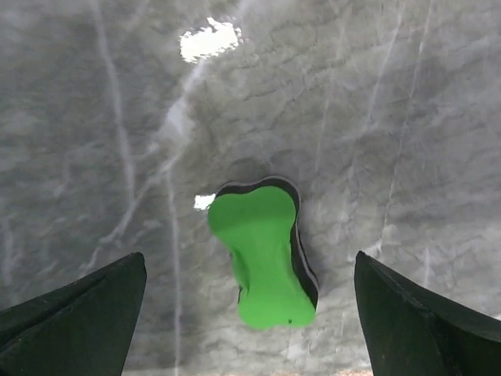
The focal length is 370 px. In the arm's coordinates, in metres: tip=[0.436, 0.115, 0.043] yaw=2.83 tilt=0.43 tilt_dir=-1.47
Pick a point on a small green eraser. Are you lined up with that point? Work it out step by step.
Small green eraser: pixel (264, 265)
Spot straight below the gripper: (253, 247)
Error right in the image ≈ 0.005 m
Error up in the image ≈ -0.009 m
Image right, in the arm's axes = (cos(yaw), sin(yaw)) = (cos(2.83), sin(2.83)) = (-0.952, 0.307)
Image up, in the arm's axes = (-sin(yaw), cos(yaw)) = (-0.307, -0.952)
Move = error right · image right + error up · image up = 0.005 · (-0.952, 0.307) + (-0.009) · (-0.307, -0.952) = (-0.002, 0.010) m
Goal = tip + move = (0.436, 0.115) + (-0.002, 0.010) = (0.434, 0.125) m
Length of the move = √((-0.002)² + 0.010²) = 0.010 m
Lined up (within 0.02 m)? 0.010 < 0.02, so yes
